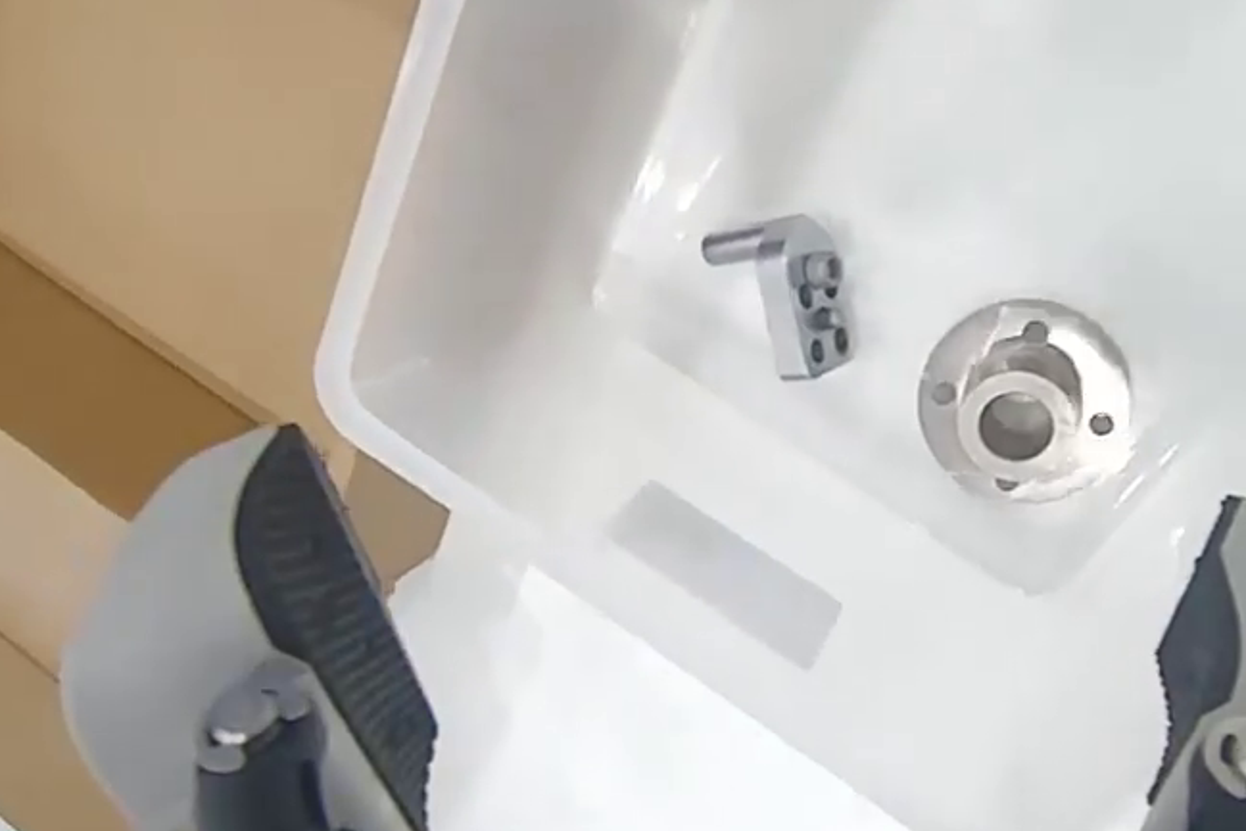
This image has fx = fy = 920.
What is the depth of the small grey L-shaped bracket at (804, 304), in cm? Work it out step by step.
True size ≈ 4.6 cm
Opposite edges: (753, 224), (843, 365)
Size in the image = √((843 − 753)² + (365 − 224)²) = 167 px
Depth = focal length × true size / size in the image = 920 × 4.6 / 167 = 25.3 cm
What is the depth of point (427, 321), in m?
0.22
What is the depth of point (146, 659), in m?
0.09
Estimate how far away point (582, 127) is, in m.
0.25
